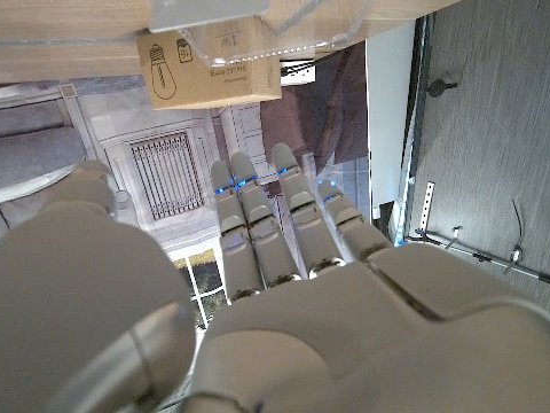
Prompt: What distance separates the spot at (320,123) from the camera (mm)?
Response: Approximately 804 mm.

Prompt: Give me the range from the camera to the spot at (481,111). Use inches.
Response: Approximately 57.3 in.

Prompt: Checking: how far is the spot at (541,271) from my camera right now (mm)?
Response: Approximately 1362 mm.

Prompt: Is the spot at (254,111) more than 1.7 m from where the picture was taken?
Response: Nope.

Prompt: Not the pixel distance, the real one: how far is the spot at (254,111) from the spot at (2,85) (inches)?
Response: Approximately 21.7 in.

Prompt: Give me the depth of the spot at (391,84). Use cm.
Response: Approximately 175.8 cm.

